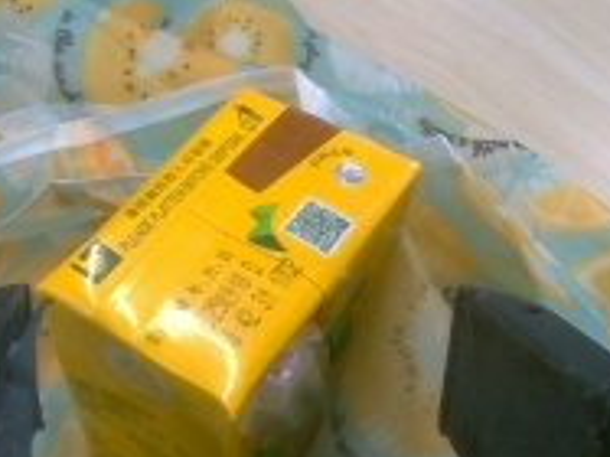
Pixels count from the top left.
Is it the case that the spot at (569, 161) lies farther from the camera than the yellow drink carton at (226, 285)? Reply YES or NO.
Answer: YES
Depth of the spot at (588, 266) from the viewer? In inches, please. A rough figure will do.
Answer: 9 inches, roughly.
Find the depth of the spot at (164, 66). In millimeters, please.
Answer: Roughly 206 millimeters.
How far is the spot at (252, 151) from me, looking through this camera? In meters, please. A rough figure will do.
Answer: Depth: 0.14 meters.
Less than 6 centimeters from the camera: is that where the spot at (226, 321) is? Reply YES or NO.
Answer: NO
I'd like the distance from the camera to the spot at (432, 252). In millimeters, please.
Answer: I'd say 175 millimeters.
